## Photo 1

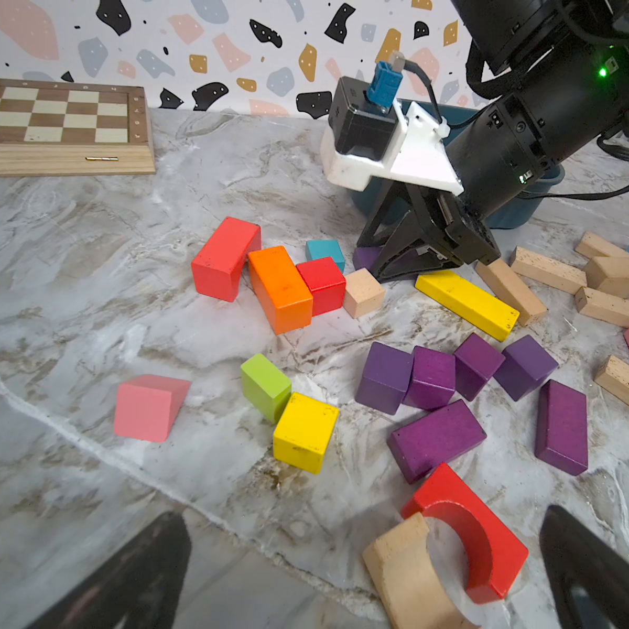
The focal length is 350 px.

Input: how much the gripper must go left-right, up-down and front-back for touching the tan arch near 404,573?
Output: right by 19 millimeters, down by 91 millimeters and forward by 41 millimeters
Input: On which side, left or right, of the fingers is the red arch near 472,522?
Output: right
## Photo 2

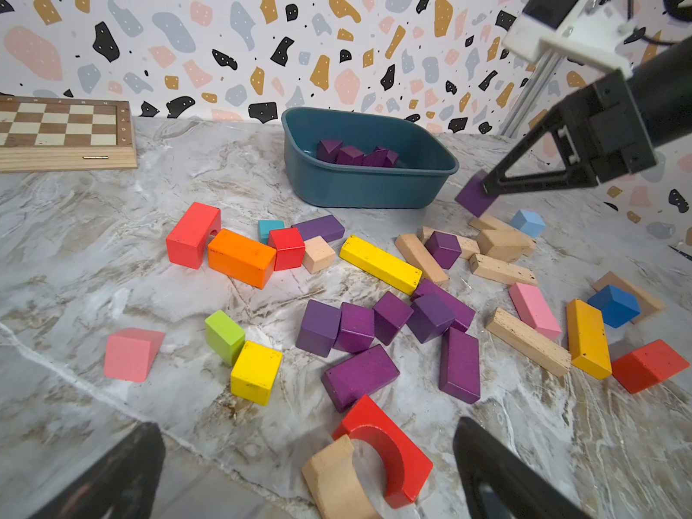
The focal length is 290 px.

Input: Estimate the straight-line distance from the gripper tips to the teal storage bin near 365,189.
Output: 325 millimeters
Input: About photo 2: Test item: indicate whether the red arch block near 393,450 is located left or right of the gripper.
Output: right
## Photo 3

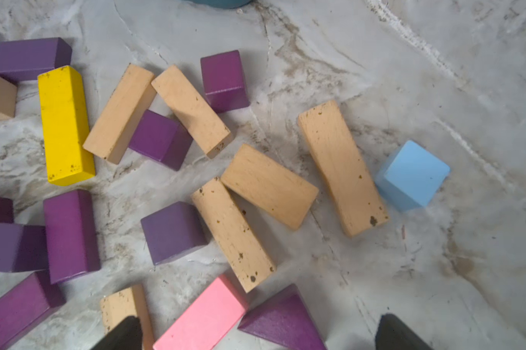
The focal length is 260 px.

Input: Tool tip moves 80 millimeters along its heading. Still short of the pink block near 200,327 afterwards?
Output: no
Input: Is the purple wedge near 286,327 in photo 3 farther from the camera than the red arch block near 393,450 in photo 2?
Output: no
